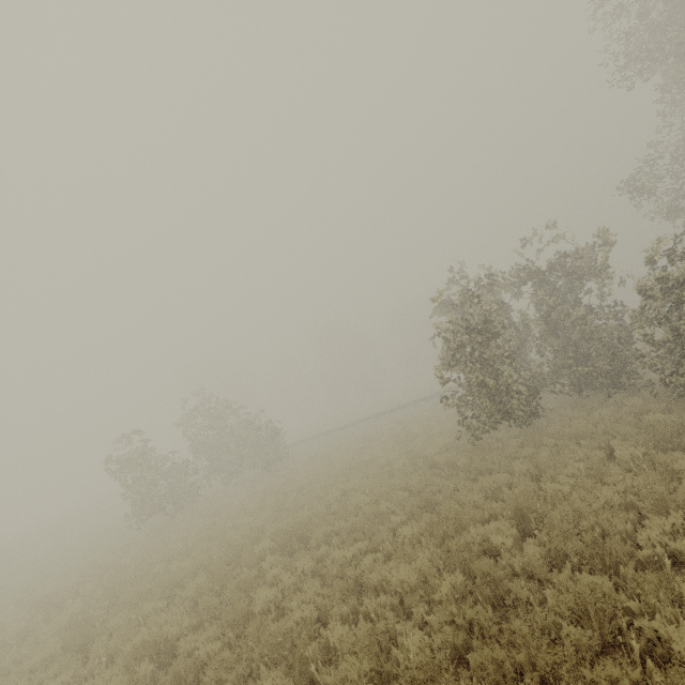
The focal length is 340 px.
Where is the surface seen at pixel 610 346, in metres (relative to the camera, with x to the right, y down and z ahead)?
(9.85, 0.14, 12.59)

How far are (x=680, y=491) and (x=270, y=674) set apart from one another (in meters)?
7.53

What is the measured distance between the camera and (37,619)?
1134cm

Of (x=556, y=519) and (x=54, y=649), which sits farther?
(x=54, y=649)

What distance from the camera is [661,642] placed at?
406cm

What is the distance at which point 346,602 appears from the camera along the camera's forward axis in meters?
6.41

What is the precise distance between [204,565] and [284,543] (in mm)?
3122

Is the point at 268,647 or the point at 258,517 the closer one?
the point at 268,647

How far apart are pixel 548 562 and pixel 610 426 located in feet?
20.1

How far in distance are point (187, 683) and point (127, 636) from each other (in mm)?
3220

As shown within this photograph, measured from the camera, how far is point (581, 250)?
1361cm

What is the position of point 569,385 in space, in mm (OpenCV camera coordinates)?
(8846, 1686, 13320)

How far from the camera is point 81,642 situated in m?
8.29

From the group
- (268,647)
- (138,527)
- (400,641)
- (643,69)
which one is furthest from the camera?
(138,527)

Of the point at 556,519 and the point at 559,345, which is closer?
the point at 556,519

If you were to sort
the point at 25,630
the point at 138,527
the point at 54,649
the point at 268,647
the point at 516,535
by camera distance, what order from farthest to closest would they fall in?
1. the point at 138,527
2. the point at 25,630
3. the point at 54,649
4. the point at 516,535
5. the point at 268,647

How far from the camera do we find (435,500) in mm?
9992

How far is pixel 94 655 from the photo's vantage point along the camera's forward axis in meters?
7.78

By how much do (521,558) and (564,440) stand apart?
5638 millimetres

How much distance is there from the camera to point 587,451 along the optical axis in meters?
9.39
